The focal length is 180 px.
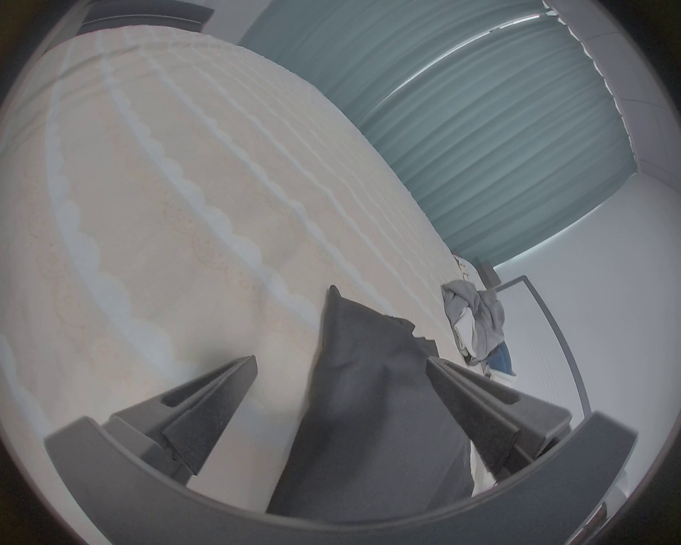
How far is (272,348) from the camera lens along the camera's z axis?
3.88 inches

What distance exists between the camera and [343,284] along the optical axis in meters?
0.172

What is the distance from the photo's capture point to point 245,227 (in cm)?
12.0

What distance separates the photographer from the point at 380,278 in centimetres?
23.0

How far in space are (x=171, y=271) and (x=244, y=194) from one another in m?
0.086

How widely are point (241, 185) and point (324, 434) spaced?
0.184 m

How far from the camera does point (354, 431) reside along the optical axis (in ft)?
0.288

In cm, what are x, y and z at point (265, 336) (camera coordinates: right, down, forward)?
(-4.3, 3.7, 9.9)

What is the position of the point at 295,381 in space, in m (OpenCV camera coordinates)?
(-0.026, 0.065, 0.098)

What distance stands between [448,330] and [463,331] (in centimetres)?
5.1

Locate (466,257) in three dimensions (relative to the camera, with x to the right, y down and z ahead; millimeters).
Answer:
(1179, -138, 1497)

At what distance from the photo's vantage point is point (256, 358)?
0.090 m

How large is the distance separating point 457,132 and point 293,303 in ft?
5.287

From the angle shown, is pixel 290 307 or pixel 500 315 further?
pixel 500 315

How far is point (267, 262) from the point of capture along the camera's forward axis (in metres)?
0.123

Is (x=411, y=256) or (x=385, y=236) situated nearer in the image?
(x=385, y=236)

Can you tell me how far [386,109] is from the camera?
3.493 ft

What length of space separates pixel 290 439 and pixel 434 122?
1.663m

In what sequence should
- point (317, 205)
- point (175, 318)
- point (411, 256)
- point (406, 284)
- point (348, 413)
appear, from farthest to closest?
1. point (411, 256)
2. point (406, 284)
3. point (317, 205)
4. point (348, 413)
5. point (175, 318)

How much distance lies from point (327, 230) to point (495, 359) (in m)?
0.712

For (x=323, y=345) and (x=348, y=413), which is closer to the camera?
(x=348, y=413)

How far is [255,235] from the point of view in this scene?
124 mm

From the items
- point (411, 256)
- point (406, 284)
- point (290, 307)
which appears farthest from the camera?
point (411, 256)
